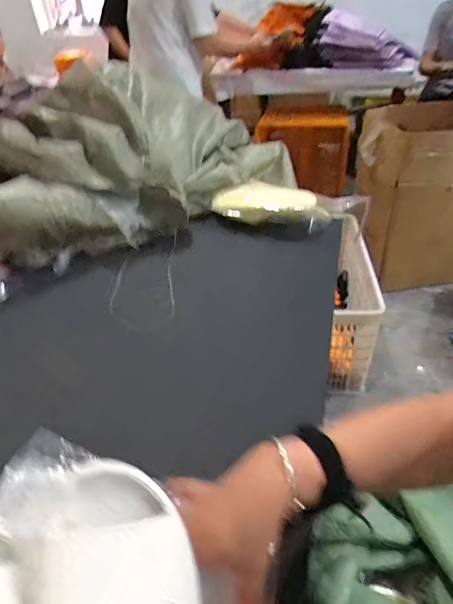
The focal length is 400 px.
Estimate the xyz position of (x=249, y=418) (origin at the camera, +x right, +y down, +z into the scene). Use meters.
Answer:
(0.056, 0.282, 0.973)

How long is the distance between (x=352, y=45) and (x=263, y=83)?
0.51 meters

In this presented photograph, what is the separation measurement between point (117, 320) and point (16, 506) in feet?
1.73

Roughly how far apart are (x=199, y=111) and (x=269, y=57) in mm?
1305

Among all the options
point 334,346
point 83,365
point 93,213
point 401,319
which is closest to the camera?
point 93,213

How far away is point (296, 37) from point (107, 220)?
1622mm

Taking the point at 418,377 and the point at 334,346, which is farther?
the point at 418,377

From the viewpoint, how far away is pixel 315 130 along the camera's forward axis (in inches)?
80.70

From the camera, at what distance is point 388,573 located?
2.689ft

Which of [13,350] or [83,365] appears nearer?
[13,350]

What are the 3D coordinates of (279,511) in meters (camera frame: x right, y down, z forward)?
(0.044, 0.171, 0.327)

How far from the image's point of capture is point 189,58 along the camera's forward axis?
165.0 cm

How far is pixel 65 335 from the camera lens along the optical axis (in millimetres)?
908

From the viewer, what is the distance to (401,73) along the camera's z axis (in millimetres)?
2060

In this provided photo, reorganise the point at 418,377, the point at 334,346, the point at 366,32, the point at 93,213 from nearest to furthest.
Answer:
the point at 93,213 → the point at 334,346 → the point at 418,377 → the point at 366,32

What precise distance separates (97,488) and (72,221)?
59.6cm

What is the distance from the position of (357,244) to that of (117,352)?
1049mm

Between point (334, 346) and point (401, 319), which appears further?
point (401, 319)

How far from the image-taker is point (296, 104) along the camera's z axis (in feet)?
7.63

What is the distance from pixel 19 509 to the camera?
0.43m

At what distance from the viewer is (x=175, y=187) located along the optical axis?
88.9 centimetres

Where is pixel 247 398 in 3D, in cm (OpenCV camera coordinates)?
(4.9, 22.9, 95.2)

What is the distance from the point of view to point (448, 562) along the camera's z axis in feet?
2.54
